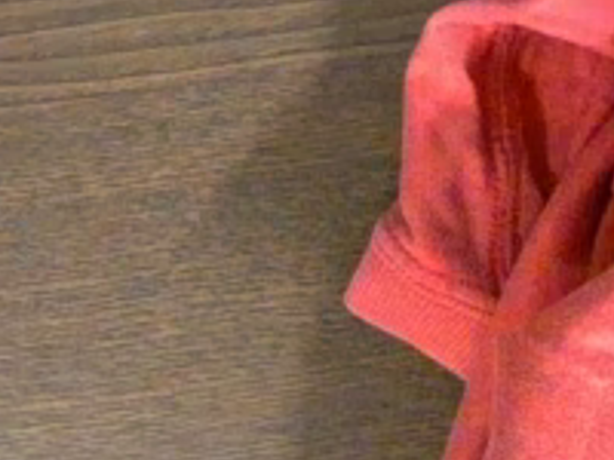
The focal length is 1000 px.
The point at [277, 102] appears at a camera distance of 24.5 centimeters.
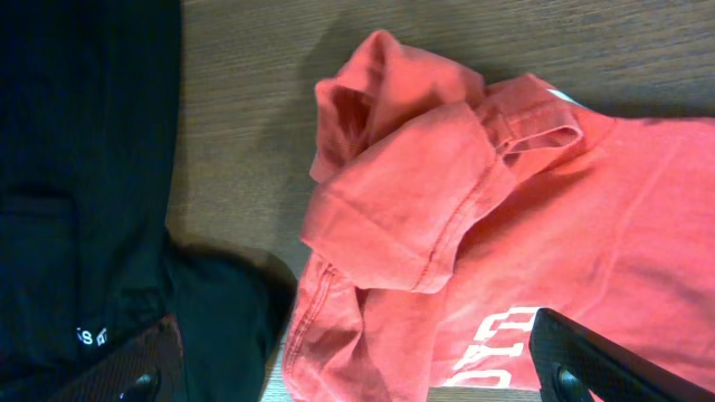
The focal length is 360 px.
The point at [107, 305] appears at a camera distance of 27.9 centimeters.
